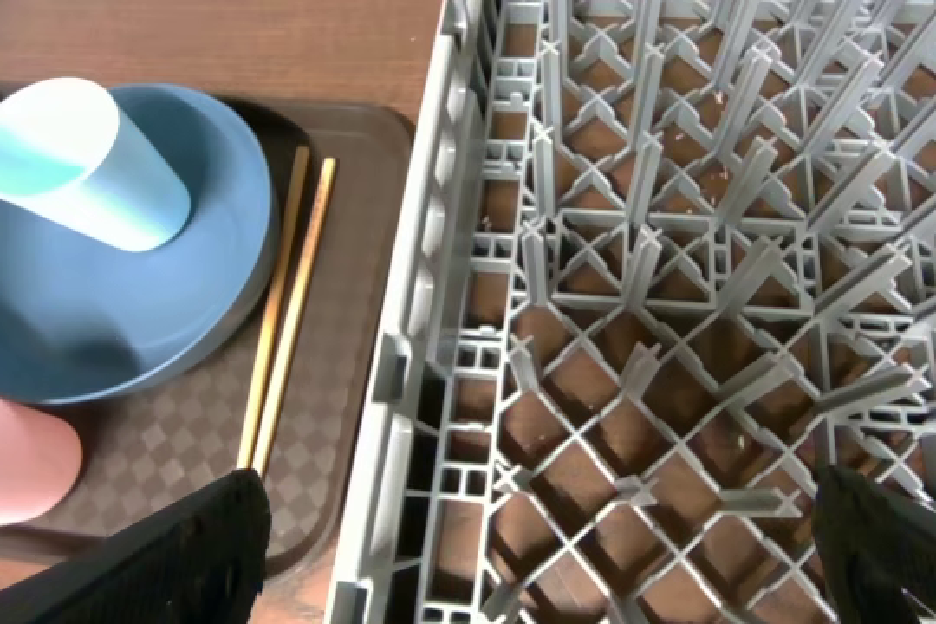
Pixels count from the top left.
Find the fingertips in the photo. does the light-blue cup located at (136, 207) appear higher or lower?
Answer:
higher
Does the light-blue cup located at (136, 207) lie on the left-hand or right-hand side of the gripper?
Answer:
left
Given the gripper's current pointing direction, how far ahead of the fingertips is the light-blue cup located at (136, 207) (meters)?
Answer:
approximately 0.239 meters
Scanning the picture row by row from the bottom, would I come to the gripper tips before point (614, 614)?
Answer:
no
